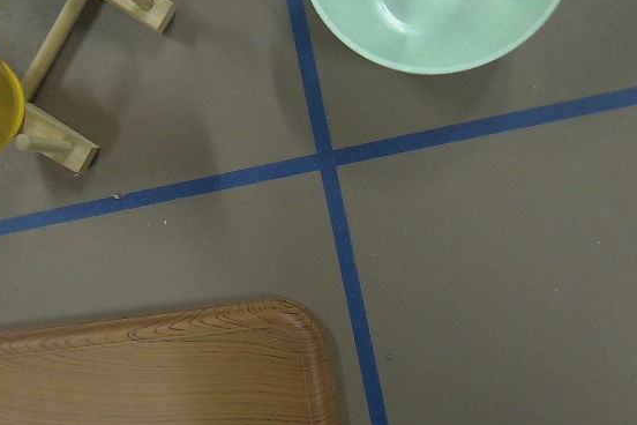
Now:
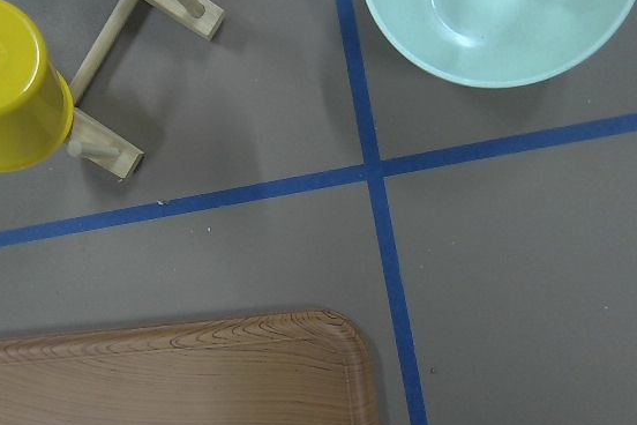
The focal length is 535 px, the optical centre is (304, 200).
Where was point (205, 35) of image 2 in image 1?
[156, 27]
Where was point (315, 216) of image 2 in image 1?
[270, 206]
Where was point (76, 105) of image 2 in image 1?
[30, 100]
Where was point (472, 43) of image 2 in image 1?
[418, 32]
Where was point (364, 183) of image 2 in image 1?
[317, 172]
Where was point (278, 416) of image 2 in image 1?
[236, 405]
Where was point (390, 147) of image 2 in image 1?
[342, 136]
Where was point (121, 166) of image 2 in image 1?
[75, 160]
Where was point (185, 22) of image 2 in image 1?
[135, 15]
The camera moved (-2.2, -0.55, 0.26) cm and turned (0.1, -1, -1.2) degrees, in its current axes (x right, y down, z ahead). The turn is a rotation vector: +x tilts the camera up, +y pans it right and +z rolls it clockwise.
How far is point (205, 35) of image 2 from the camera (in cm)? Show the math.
In image 1: (156, 27)
Lens distortion: small
With the camera's turn undone = (156, 27) rotated by (-0.1, 1, 1.2) degrees = (170, 26)
Shift in x = 170 - 205 = -35 px
Pixels from centre = 170 - 304 = -134 px
Depth = (focal length * move right - pixels from centre * move ahead) / shift = (535 * (-2.2) - (-134) * 0.26) / (-35) = (-1177 - (-34.84)) / (-35) = -1142.16 / (-35) = 32.6 cm
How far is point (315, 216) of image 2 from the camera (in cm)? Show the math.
In image 1: (270, 206)
Lens distortion: small
With the camera's turn undone = (270, 206) rotated by (-0.1, 1, 1.2) degrees = (279, 206)
Shift in x = 279 - 315 = -36 px
Pixels from centre = 279 - 304 = -25 px
Depth = (focal length * move right - pixels from centre * move ahead) / shift = (535 * (-2.2) - (-25) * 0.26) / (-36) = (-1177 - (-6.5)) / (-36) = -1170.5 / (-36) = 32.5 cm
